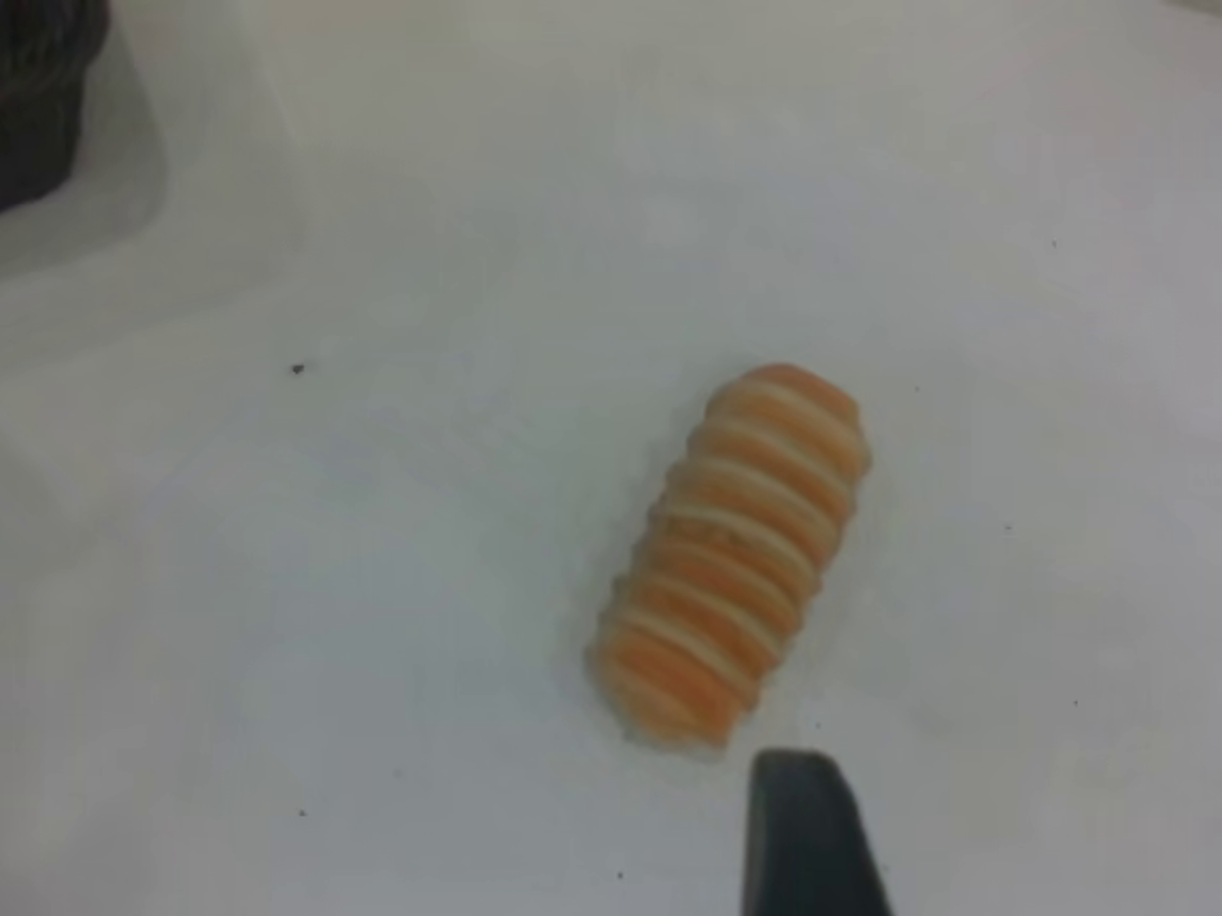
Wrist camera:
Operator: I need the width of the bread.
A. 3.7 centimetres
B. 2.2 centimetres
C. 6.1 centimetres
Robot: C
